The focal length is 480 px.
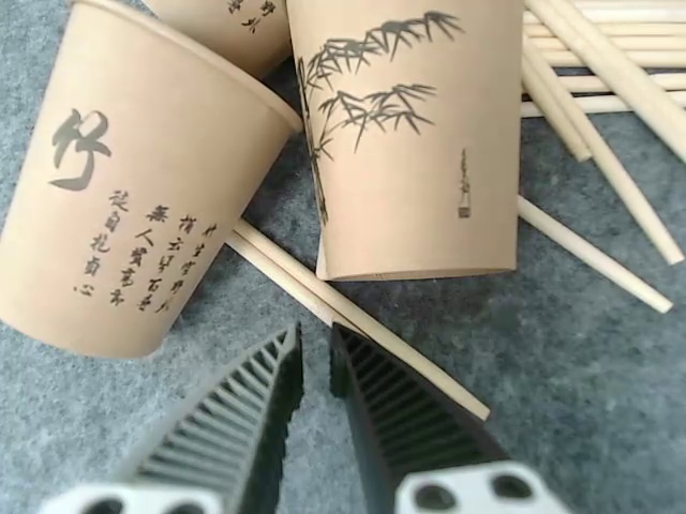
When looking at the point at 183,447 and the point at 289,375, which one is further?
the point at 289,375

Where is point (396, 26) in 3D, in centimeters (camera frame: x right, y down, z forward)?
(1.3, -5.5, 11.5)

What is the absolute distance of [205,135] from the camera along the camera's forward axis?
12.7cm

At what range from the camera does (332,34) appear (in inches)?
4.81

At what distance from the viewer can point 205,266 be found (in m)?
0.153

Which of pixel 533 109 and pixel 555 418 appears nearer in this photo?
pixel 555 418

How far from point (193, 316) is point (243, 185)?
0.058 m

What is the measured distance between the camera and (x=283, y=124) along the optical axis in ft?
0.463

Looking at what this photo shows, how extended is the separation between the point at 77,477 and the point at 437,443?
0.458 ft

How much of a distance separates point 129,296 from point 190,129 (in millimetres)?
49

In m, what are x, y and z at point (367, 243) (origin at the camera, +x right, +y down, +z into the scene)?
(0.007, -0.004, 0.120)

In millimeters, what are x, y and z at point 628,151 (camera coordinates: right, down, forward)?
(99, -37, 167)

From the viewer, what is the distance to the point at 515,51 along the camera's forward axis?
0.125m

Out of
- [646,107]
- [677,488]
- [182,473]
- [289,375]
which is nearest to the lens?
[182,473]

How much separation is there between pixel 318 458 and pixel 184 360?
58 millimetres

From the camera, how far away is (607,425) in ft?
0.473

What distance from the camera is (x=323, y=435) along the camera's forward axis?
0.156m

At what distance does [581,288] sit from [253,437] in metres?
0.118

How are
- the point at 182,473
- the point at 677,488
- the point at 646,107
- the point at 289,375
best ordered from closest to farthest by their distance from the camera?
1. the point at 182,473
2. the point at 289,375
3. the point at 677,488
4. the point at 646,107

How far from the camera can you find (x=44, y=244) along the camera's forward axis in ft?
0.413

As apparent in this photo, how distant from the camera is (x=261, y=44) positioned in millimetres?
164

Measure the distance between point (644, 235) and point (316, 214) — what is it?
11.0cm

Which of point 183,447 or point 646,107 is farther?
point 646,107
